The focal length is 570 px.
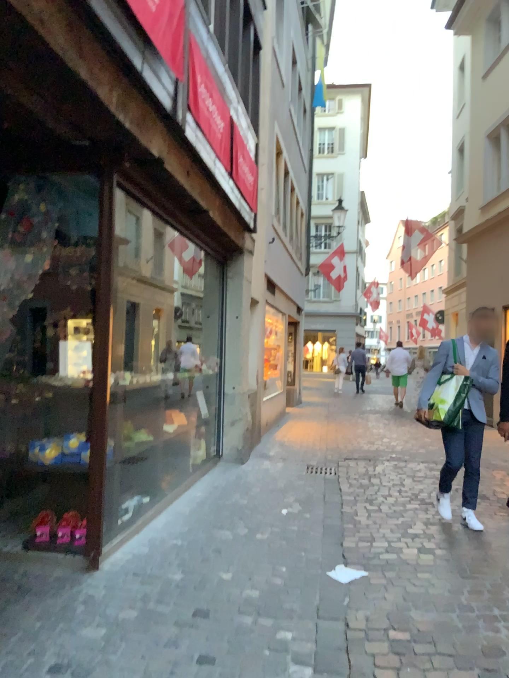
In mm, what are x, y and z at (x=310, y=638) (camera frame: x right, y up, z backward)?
(270, -1460, -2703)

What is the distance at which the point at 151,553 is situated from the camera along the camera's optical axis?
12.2ft

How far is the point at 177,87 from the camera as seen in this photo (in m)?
3.59

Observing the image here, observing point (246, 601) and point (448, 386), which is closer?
point (246, 601)

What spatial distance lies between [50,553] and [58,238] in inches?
87.5

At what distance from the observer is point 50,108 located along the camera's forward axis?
281cm

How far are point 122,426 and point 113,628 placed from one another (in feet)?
6.30

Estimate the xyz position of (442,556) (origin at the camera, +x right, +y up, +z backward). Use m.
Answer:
(1.27, -1.51, -3.81)

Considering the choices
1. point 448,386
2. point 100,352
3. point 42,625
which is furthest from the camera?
point 448,386

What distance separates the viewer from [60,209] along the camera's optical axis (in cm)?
395

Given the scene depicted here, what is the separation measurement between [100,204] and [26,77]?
3.27 ft

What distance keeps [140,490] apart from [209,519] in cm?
61

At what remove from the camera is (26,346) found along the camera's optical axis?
394 centimetres

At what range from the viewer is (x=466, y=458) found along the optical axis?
449 centimetres

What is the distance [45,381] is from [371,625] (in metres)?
2.43

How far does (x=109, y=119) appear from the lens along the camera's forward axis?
9.98 ft

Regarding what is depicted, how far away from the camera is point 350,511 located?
192 inches

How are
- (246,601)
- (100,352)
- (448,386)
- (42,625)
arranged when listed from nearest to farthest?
(42,625) < (246,601) < (100,352) < (448,386)

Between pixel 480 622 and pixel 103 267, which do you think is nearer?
pixel 480 622

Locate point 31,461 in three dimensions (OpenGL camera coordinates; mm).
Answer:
(-1395, -814, -3576)

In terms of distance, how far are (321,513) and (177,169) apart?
3.01 m

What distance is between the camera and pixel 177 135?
3.98 meters

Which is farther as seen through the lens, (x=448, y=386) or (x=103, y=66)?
(x=448, y=386)
